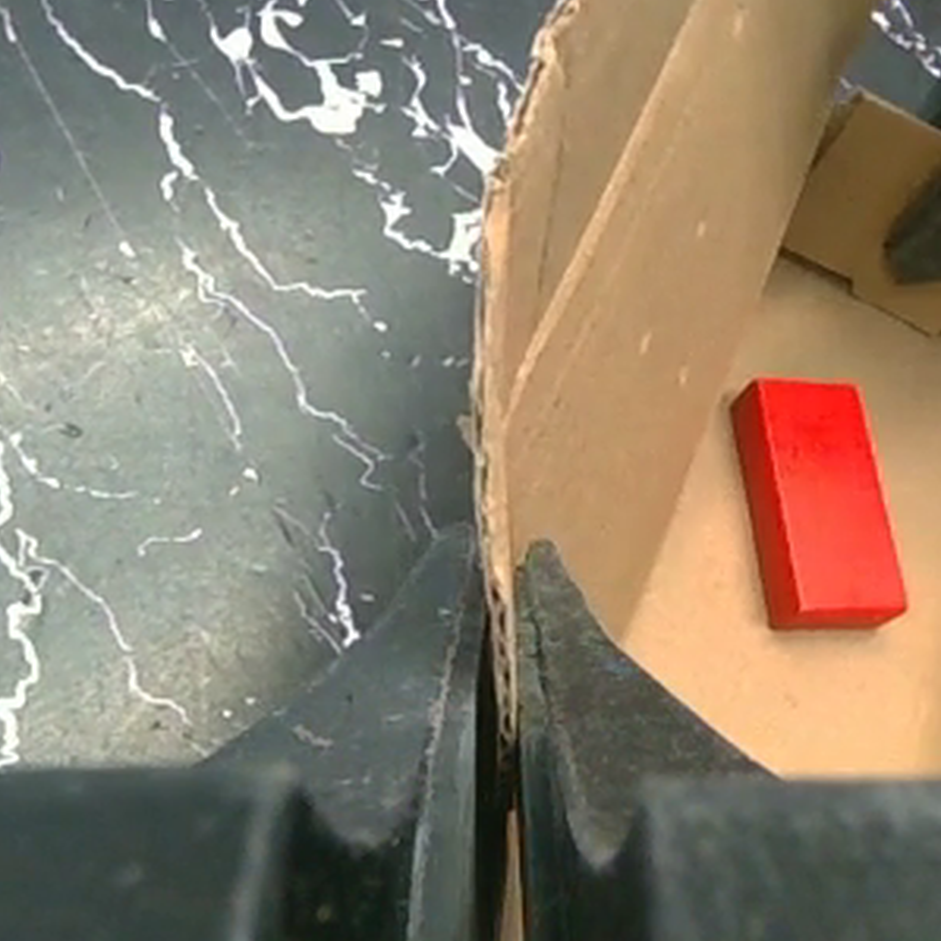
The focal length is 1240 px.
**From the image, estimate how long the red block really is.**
About 0.06 meters.

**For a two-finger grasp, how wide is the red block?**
About 0.03 meters.

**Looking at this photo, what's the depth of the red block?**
About 0.29 meters.

